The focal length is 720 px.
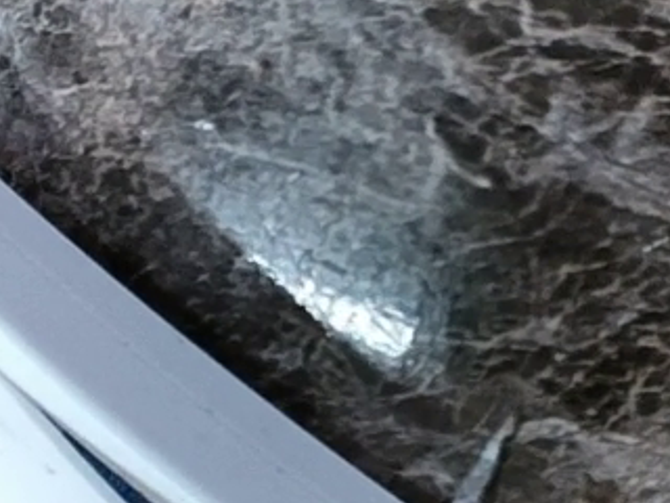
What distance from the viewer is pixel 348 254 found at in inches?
2.98

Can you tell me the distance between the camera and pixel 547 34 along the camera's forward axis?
6.3 centimetres

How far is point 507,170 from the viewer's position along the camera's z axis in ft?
0.221

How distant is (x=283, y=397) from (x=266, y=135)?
3.1cm

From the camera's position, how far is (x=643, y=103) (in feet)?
0.200

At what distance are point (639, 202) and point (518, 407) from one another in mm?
26

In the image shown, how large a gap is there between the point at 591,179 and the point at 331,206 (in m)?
0.027

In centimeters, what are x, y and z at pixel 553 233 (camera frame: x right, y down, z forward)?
(2.1, -0.2, 6.7)

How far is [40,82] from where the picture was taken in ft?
0.277

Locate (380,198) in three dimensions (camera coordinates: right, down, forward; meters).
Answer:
(0.005, -0.005, 0.073)

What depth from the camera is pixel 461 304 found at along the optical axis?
0.073 metres

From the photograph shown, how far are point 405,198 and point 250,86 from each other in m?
0.020

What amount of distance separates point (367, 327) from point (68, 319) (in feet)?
0.107

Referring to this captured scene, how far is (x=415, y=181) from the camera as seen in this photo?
7.1 cm

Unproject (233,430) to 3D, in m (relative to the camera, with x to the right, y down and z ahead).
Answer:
(-0.011, 0.019, 0.073)

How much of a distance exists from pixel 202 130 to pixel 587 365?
0.048 meters

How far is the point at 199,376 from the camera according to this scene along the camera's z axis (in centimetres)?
7.7

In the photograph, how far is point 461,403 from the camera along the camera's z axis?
7.6 cm
